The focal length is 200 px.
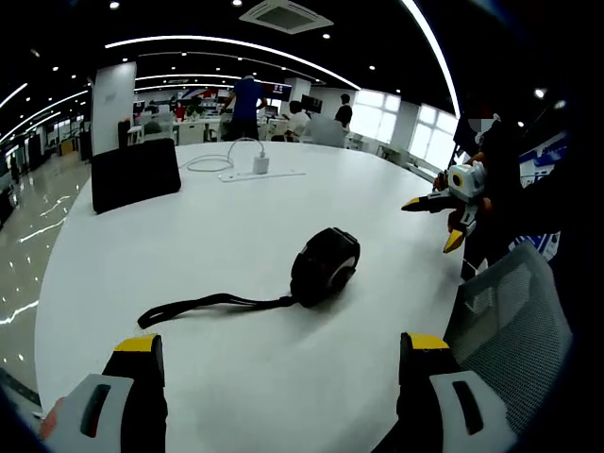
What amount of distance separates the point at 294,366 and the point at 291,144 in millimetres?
1256

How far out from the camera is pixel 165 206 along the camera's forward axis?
1.191 ft

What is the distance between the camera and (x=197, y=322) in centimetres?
18.9

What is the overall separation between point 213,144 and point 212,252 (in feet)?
2.80

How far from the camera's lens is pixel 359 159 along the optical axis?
1275 millimetres

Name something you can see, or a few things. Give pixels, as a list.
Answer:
- ceiling vent (282,15)

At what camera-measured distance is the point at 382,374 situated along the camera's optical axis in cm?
16.7

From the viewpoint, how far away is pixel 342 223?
1.381 feet

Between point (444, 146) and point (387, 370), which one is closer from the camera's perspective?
point (387, 370)

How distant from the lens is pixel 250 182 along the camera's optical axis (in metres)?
0.53

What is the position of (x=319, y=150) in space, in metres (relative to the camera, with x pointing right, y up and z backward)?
(0.194, 0.568, -1.181)

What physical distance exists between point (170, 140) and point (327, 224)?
0.44m

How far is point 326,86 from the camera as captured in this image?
573.1 centimetres

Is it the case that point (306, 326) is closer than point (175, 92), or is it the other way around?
point (306, 326)

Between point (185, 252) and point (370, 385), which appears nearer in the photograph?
point (370, 385)

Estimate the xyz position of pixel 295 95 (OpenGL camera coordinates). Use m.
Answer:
(0.241, 5.038, -5.724)

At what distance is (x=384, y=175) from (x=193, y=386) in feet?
3.93

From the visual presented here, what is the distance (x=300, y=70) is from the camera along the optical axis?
464.3 centimetres
